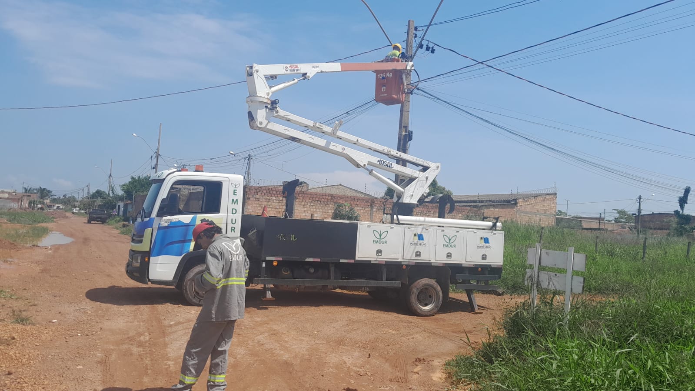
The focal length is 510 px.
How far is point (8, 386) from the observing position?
4820 millimetres

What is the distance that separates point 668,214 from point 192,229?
136 ft

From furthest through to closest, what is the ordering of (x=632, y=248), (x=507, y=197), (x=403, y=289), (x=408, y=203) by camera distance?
(x=507, y=197)
(x=632, y=248)
(x=408, y=203)
(x=403, y=289)

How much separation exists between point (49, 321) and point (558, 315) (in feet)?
23.5

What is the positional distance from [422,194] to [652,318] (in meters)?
7.29

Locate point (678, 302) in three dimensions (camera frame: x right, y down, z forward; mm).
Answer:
(4515, 1452, 6988)

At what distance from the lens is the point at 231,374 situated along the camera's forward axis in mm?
5750

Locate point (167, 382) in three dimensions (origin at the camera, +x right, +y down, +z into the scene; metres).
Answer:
(-1.88, 1.95, 5.34)

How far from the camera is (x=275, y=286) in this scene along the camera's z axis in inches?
405

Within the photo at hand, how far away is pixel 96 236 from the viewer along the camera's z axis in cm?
2967

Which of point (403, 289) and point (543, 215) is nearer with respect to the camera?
point (403, 289)

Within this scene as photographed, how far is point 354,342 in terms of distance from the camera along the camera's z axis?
761 centimetres

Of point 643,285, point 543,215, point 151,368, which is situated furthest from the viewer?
point 543,215

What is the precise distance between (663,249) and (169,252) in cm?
1767

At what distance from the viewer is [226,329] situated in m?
4.97

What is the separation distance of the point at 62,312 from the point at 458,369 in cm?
640

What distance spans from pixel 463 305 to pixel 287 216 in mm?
4746

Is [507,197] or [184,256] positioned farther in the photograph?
[507,197]

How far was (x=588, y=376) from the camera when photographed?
4.34 meters

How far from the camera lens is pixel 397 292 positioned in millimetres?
10906

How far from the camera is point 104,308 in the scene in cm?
895

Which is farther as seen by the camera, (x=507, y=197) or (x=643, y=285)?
(x=507, y=197)

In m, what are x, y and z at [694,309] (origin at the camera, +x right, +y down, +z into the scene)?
(4.36, 1.43, 6.44)
